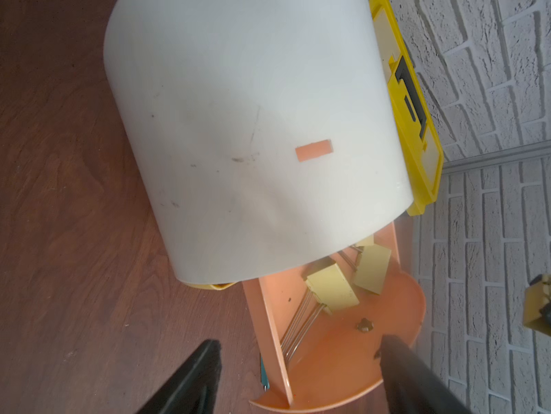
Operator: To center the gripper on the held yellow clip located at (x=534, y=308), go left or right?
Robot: right
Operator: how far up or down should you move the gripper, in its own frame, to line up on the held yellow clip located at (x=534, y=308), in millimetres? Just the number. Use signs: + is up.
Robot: -83
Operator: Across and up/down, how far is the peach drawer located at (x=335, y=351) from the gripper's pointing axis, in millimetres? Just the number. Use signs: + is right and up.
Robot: (27, -100)
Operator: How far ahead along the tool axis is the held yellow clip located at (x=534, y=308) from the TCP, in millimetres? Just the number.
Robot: 90
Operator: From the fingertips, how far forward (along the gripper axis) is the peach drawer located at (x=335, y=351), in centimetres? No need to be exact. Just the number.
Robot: 6
